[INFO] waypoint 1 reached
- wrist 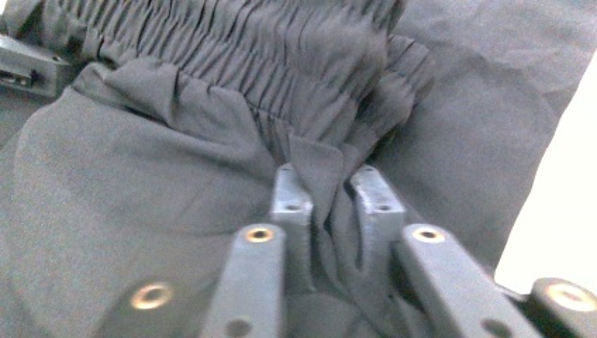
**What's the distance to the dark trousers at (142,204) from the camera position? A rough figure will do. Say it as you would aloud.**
one hundred six millimetres

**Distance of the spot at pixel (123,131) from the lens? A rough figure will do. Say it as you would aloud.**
one hundred twenty-two millimetres

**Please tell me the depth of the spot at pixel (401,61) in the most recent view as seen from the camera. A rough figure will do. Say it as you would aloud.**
one hundred seven millimetres

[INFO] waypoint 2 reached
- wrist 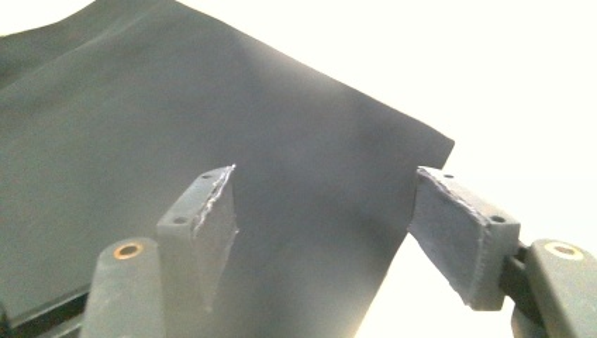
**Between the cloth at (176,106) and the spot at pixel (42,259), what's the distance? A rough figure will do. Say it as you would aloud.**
one hundred twenty-two millimetres

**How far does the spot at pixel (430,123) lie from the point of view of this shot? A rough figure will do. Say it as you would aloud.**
one hundred seventy-nine millimetres

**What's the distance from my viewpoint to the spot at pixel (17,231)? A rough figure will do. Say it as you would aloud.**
one hundred seventy-three millimetres

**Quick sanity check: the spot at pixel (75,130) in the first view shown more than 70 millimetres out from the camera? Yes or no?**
yes

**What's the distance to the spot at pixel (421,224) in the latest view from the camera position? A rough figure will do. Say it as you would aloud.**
ninety-eight millimetres

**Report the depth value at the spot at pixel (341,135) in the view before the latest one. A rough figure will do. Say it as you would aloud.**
ninety-four millimetres

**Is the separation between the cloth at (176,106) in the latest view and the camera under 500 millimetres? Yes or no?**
yes

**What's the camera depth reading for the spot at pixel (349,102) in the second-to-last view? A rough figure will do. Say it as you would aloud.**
ninety-three millimetres

